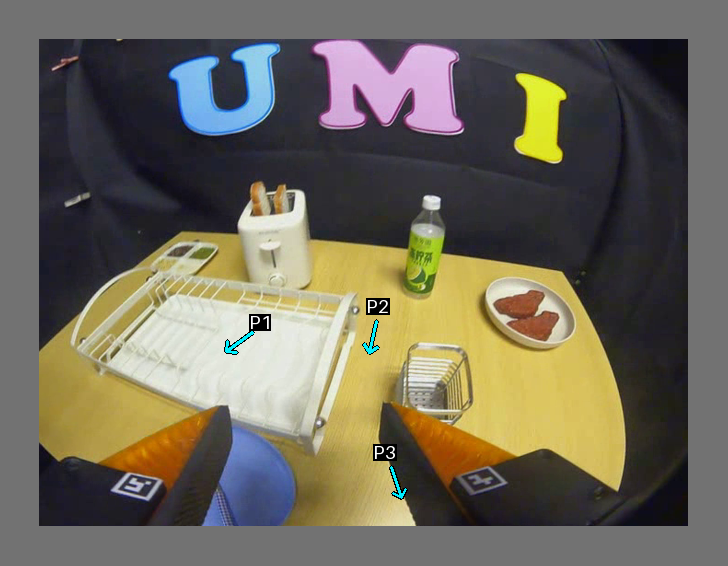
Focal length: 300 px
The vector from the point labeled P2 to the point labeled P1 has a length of 21.8 cm.
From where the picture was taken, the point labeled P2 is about 44.3 cm away.
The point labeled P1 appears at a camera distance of 40.7 cm.
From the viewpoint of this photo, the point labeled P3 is 23.9 cm away.
